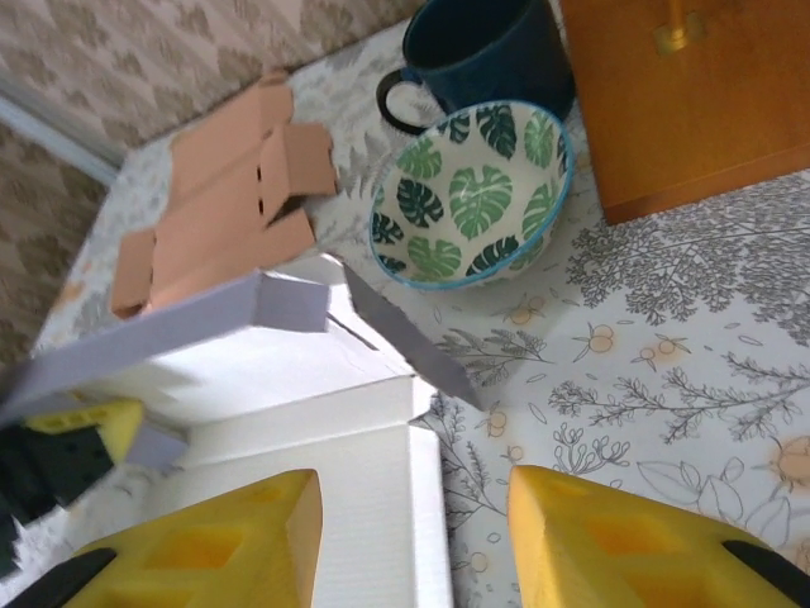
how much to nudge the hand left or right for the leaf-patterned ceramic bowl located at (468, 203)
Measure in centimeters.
4.0 centimeters to the right.
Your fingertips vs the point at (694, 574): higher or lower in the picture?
Higher.
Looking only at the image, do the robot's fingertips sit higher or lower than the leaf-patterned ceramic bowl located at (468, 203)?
Lower.
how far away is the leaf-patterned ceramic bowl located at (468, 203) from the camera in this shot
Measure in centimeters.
Approx. 32.3 centimeters.
